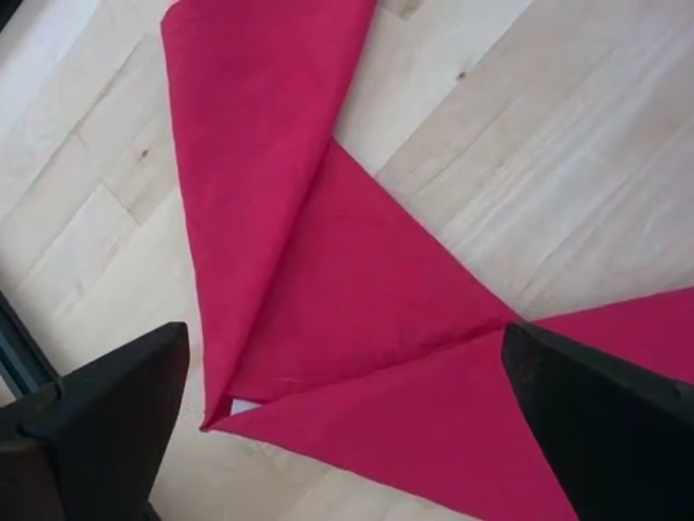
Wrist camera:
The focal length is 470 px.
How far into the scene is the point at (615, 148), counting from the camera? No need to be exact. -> Close to 9 in.
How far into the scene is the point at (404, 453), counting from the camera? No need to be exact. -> Close to 9 in.
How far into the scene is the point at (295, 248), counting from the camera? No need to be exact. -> Close to 10 in.
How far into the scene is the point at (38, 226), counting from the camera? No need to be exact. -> Close to 12 in.
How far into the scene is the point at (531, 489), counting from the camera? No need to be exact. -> Close to 9 in.
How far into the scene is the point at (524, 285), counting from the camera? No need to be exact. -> Close to 9 in.
